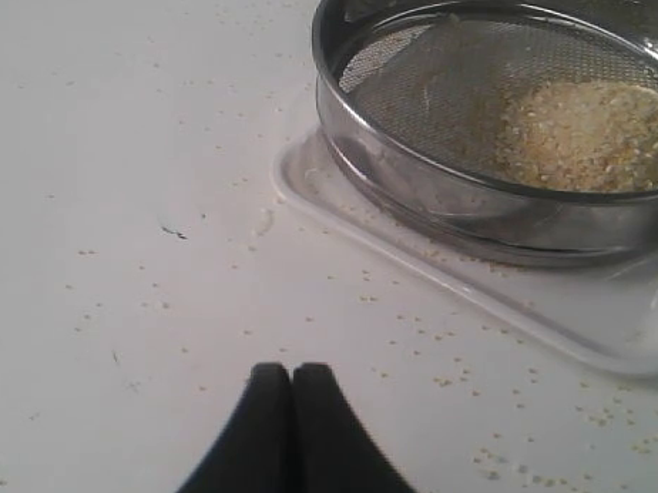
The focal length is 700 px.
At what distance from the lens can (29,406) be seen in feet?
0.822

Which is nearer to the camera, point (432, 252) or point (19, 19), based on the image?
point (432, 252)

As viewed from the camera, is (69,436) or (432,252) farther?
(432,252)

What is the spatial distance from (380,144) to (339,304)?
0.222 ft

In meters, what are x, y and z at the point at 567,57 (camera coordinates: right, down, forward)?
(0.132, -0.105, 0.400)

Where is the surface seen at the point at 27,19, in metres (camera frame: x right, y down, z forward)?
(-0.197, -0.149, 0.446)

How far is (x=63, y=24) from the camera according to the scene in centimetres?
44.2

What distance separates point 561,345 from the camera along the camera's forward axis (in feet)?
0.917

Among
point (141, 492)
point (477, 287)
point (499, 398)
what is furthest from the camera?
point (477, 287)

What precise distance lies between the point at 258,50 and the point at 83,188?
0.490 ft

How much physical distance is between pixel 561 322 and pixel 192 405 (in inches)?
5.83

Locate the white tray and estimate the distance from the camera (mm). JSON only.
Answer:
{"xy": [624, 331], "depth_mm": 286}

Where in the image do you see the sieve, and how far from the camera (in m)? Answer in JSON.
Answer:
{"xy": [524, 89], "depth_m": 0.381}

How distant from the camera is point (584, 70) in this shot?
0.391 meters

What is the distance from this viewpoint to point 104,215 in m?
0.323

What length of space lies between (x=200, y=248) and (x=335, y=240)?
61 millimetres

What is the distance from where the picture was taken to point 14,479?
9.10 inches

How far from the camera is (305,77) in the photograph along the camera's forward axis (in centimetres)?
40.5

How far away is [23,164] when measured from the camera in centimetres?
34.6
